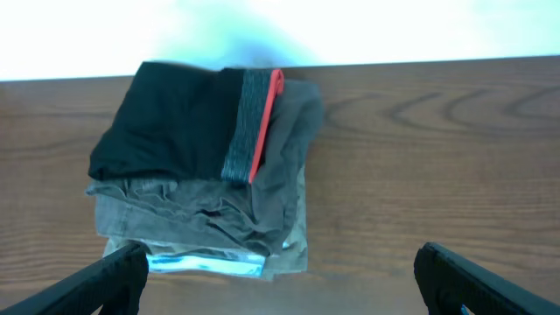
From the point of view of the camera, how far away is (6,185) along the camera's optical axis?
1.477ft

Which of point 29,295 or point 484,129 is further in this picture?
point 484,129

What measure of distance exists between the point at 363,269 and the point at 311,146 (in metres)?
0.198

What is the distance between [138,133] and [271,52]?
0.809 feet

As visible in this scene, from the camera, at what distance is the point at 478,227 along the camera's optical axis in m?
0.409

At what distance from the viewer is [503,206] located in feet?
1.371

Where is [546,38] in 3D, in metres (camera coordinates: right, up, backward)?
(0.437, 0.197, -0.467)

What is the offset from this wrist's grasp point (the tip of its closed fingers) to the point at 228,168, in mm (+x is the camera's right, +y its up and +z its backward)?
(-67, 20, -268)

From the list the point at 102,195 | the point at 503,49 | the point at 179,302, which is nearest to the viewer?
the point at 102,195

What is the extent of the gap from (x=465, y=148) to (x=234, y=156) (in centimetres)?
36.5

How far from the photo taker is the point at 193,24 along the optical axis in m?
0.410

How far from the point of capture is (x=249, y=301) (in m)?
0.383

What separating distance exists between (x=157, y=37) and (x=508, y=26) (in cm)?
54.4

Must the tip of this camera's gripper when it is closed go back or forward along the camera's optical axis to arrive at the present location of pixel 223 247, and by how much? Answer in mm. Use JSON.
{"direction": "forward", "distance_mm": 263}

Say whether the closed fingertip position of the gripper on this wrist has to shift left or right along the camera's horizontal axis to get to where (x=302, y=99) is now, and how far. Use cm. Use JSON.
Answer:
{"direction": "right", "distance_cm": 2.8}

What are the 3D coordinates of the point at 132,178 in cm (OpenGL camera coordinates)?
(-19.2, -2.6, -36.3)

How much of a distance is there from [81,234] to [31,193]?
0.381 ft

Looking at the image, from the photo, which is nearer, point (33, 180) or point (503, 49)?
point (33, 180)

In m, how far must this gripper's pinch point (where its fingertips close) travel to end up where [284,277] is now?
0.325

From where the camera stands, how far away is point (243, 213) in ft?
1.138

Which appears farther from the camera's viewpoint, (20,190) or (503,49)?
(503,49)

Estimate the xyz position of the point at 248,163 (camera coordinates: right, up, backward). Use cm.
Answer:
(-4.2, -0.7, -36.0)

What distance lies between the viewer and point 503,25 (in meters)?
0.435

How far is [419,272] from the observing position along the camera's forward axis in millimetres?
93

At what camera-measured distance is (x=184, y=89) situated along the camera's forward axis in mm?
413

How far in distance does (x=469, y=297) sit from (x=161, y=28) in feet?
1.542

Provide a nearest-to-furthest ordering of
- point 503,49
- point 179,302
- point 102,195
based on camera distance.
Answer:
point 102,195, point 179,302, point 503,49
